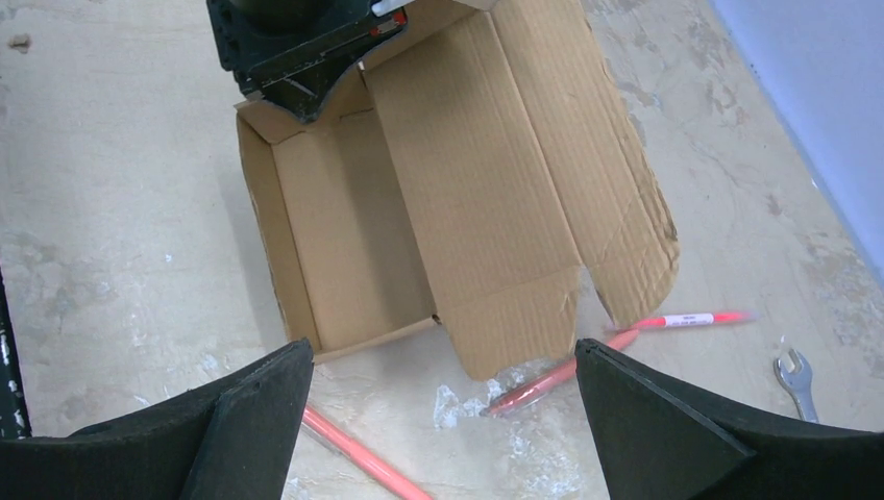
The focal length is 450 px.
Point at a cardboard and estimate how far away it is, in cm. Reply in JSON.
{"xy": [462, 186], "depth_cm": 26.7}
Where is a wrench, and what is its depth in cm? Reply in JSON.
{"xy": [793, 379], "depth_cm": 39.5}
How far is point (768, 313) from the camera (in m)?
0.415
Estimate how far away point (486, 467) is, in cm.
32.5
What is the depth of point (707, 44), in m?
0.503
